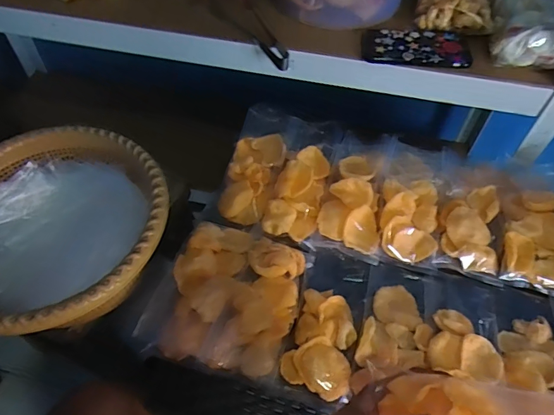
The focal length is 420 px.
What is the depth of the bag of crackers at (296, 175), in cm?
60.8
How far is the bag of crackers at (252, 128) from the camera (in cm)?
62.1
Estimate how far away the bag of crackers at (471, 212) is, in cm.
58.4
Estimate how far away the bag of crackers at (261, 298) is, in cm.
50.8
